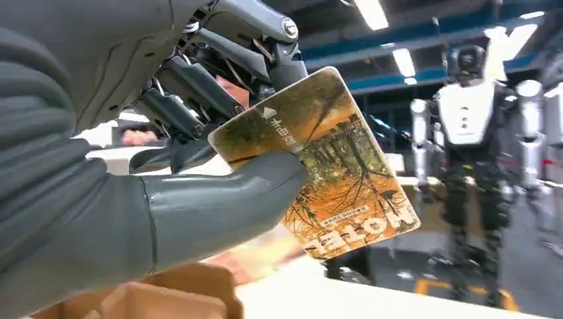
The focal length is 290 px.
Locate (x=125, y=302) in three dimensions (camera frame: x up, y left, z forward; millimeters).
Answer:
(-120, 132, 243)

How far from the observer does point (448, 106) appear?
5.427 ft

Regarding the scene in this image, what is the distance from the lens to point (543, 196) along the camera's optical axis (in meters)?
1.499

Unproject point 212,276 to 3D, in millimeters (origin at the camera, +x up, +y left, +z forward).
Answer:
(-94, 55, 233)

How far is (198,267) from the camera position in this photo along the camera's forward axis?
240 millimetres

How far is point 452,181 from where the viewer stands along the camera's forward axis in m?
1.763

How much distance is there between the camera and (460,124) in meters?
1.631

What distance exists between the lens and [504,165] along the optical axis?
172.2 cm

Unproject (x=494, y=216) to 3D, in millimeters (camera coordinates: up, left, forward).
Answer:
(-323, -1259, 1676)

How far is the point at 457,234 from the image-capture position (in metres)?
1.780

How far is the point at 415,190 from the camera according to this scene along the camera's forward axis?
6.488ft

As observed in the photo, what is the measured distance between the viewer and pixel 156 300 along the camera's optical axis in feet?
0.754
